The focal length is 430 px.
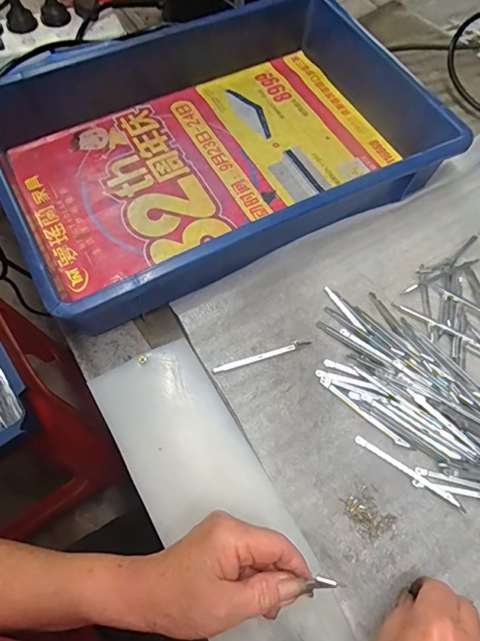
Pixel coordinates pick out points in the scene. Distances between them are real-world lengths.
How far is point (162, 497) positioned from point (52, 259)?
0.804ft

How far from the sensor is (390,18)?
617 mm

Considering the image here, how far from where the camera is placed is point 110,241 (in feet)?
1.414

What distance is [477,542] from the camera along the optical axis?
33.4 centimetres

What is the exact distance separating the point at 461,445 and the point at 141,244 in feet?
1.119

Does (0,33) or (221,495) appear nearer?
(221,495)

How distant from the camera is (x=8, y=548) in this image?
0.275 metres

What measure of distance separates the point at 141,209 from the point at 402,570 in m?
0.399

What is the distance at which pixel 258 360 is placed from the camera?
1.283 ft

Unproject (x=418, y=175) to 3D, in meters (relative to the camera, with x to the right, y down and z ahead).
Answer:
(0.176, -0.143, 0.438)

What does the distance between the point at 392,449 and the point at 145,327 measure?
24.2 cm

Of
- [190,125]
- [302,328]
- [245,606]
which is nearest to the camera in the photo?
[245,606]

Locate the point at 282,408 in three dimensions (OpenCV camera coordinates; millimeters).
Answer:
(36, 76, 372)

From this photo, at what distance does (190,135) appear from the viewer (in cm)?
49.5

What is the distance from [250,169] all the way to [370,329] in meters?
0.218

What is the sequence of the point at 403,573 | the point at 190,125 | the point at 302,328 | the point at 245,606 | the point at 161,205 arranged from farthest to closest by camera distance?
the point at 190,125 → the point at 161,205 → the point at 302,328 → the point at 403,573 → the point at 245,606

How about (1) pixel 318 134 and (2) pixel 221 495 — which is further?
(1) pixel 318 134

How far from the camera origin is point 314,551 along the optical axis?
1.045ft

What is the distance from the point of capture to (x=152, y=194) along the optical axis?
458mm

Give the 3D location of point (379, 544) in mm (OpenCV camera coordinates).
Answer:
(107, 172, 329)

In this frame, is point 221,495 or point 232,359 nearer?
point 221,495

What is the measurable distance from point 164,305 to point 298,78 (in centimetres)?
34.9

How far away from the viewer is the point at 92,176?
0.468 meters
